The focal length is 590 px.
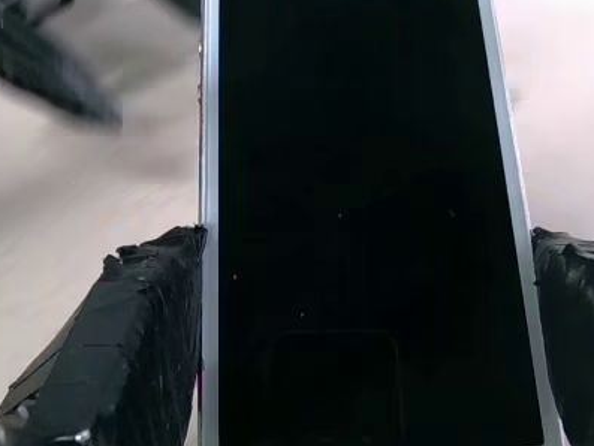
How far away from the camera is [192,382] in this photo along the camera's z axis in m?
0.088

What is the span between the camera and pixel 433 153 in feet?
0.345

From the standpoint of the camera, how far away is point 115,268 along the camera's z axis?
8.3 centimetres

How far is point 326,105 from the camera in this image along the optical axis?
10.9 centimetres

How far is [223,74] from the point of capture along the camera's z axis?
111mm

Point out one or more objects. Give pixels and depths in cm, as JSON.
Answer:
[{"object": "white smartphone", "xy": [359, 223], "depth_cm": 10.1}]

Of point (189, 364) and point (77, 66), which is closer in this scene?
point (189, 364)

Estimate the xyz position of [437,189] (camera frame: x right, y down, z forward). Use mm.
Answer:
(25, -6, 103)

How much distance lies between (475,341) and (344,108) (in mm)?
47

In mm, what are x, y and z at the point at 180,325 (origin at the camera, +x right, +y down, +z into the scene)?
(-16, 14, 84)

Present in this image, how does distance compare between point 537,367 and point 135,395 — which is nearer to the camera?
point 135,395

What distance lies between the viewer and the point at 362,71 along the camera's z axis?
0.111 m

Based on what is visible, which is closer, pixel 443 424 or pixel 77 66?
pixel 443 424

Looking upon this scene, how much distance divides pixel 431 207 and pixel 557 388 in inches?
1.36

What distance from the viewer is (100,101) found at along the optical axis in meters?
0.191

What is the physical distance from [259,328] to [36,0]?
0.600 feet

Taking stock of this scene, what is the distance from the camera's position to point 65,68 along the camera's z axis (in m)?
0.186
